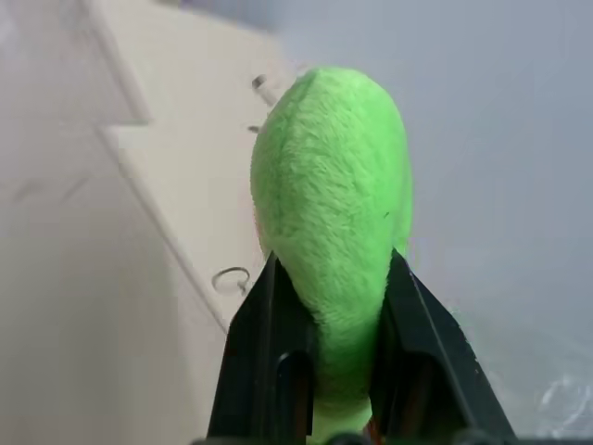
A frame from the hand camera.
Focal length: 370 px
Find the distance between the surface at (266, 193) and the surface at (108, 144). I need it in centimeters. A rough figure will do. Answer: About 20 centimeters
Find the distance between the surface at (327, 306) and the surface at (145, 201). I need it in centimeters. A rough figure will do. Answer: About 20 centimeters
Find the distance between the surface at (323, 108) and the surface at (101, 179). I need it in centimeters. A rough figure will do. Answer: About 19 centimeters
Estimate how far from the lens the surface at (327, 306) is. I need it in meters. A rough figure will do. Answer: About 0.06 meters
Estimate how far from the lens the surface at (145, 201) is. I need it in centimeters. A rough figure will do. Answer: About 23 centimeters
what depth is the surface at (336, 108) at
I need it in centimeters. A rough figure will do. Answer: About 6 centimeters
